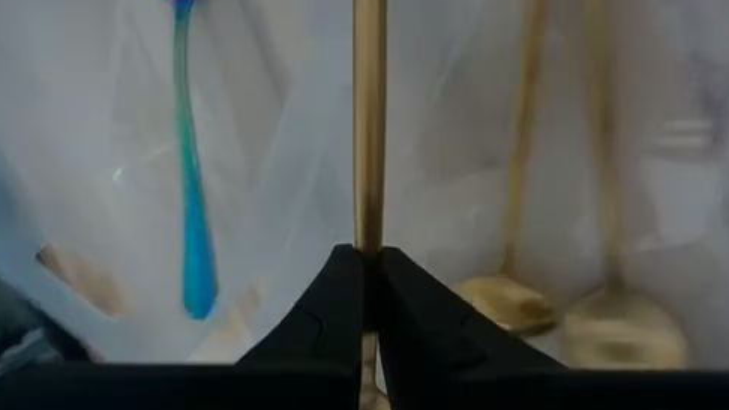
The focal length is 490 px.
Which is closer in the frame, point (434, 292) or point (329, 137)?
point (434, 292)

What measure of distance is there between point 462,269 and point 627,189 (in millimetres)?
69

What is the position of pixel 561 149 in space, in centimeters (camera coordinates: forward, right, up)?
(17.7, 7.0, 2.0)

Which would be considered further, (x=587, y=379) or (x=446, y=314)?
(x=446, y=314)

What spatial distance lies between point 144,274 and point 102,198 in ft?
0.17

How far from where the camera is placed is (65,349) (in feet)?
1.07

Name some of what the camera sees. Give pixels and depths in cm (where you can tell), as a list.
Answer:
- gold spoon [371, 66]
- teal-handled purple spoon [186, 111]: 23.3 cm

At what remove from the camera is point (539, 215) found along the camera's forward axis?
0.618ft

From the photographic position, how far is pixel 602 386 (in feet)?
0.12

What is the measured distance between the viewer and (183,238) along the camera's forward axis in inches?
10.25

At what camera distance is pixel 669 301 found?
182 millimetres

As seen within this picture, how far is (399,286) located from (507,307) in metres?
0.12

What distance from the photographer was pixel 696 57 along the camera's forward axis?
0.15 meters

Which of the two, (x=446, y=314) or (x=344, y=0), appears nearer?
(x=446, y=314)

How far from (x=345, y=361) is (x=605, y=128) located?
0.476 ft

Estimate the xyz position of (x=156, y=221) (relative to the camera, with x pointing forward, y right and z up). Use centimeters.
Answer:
(26.8, -11.8, -0.9)

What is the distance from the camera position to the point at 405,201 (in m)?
0.21

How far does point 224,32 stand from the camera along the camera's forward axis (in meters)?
0.21
